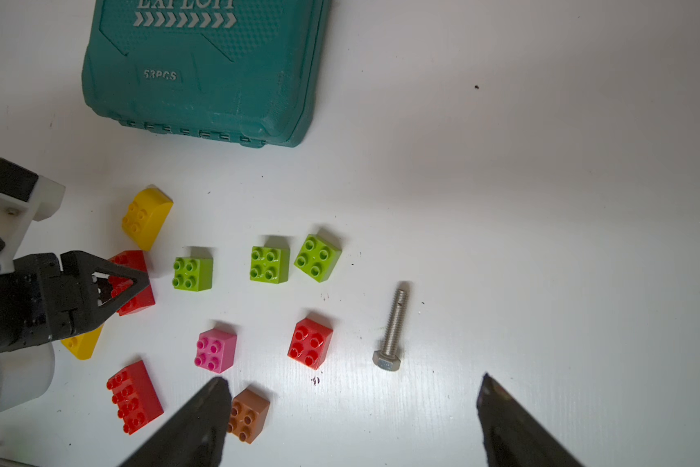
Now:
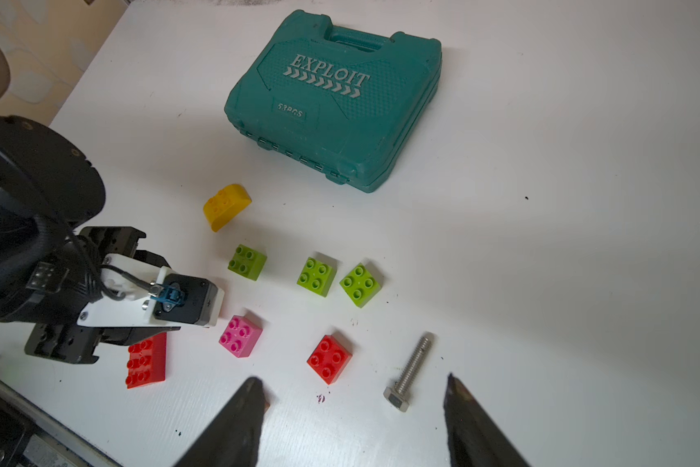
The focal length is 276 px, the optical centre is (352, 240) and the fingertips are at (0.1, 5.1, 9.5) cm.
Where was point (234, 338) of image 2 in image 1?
[209, 357]
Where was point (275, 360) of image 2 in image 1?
[260, 360]
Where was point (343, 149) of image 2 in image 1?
[239, 105]
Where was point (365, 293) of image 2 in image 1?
[323, 267]
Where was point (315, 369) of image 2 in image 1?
[298, 360]
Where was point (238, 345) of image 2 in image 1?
[215, 362]
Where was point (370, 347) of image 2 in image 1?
[348, 316]
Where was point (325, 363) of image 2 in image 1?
[306, 351]
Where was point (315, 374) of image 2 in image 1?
[300, 364]
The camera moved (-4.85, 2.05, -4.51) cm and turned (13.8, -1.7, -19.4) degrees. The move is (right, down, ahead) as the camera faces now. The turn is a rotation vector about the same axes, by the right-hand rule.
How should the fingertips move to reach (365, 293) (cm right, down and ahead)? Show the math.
Same point in image 1: (323, 267)
Lens distortion: small
With the camera's turn undone = (323, 267) rotated by (-13.8, 1.7, 19.4) degrees = (311, 325)
Parallax in x = 311 - 365 = -54 px
Pixels from centre = 311 - 352 = -41 px
Depth = (focal length × move right - pixels from centre × move ahead) / parallax = (276 × (-4.85) - (-41) × (-4.51)) / (-54) = (-1338.6 - 184.91) / (-54) = -1523.51 / (-54) = 28.2 cm
Right of the camera ≈ 1.3 cm
Down from the camera ≈ 5.1 cm
Offset = (right, down, depth) - fingertips = (1.3, 5.1, 28.2) - (0.1, 5.1, 9.5) = (1.2, 0.0, 18.7) cm
Would the fingertips close on that exact spot? no
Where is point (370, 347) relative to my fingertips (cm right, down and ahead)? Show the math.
Same point in image 1: (348, 316)
Lens distortion: small
With the camera's turn undone = (348, 316) rotated by (-13.8, 1.7, 19.4) degrees = (317, 388)
Parallax in x = 317 - 370 = -53 px
Pixels from centre = 317 - 352 = -35 px
Depth = (focal length × move right - pixels from centre × move ahead) / parallax = (276 × (-4.85) - (-35) × (-4.51)) / (-53) = (-1338.6 - 157.85) / (-53) = -1496.45 / (-53) = 28.2 cm
Right of the camera ≈ 1.8 cm
Down from the camera ≈ 10.2 cm
Offset = (right, down, depth) - fingertips = (1.8, 10.2, 28.2) - (0.1, 5.1, 9.5) = (1.7, 5.1, 18.7) cm
Would the fingertips close on that exact spot? no
